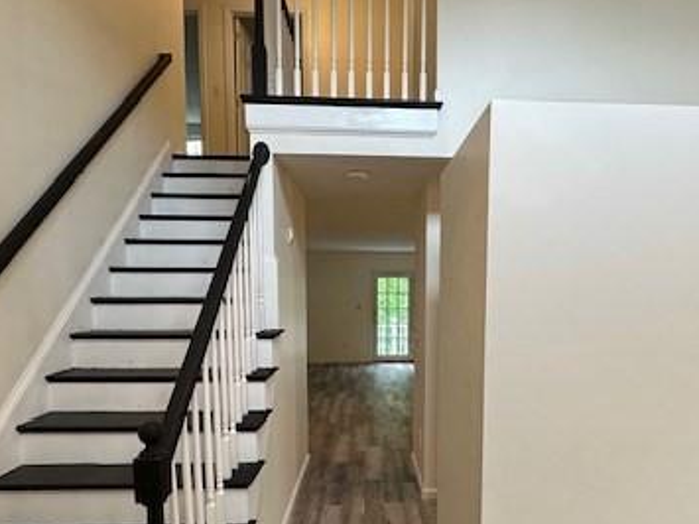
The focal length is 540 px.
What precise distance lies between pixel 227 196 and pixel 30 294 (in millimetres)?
1752

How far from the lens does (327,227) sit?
6.57 meters

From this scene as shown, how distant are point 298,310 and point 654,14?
116 inches

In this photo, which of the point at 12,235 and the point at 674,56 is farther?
the point at 674,56

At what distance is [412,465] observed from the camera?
4.58 meters

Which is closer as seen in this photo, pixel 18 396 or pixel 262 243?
pixel 18 396

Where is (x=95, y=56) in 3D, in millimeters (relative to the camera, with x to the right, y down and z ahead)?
(-1424, -1131, 3414)

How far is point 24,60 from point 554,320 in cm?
255

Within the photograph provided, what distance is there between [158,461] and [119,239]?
2369mm

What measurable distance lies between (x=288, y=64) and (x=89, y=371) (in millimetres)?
2874

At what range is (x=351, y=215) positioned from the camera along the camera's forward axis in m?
5.71

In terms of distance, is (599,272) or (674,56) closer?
(599,272)

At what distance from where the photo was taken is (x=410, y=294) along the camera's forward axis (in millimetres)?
10601

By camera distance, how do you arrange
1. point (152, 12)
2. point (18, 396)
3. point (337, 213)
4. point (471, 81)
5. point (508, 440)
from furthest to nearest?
point (337, 213) → point (152, 12) → point (471, 81) → point (18, 396) → point (508, 440)

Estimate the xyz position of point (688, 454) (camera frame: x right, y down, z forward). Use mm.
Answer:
(1266, 715, 1845)

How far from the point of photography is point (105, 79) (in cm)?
353

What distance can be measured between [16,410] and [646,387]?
2568 mm

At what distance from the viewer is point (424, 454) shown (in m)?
4.08

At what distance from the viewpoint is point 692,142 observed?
1877mm

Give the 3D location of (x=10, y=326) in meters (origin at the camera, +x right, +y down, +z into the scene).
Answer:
(-1.44, 0.29, 2.42)

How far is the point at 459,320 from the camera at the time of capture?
2.38 meters

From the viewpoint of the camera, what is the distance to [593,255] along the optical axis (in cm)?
188

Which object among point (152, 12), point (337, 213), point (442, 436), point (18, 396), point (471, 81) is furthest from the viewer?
point (337, 213)
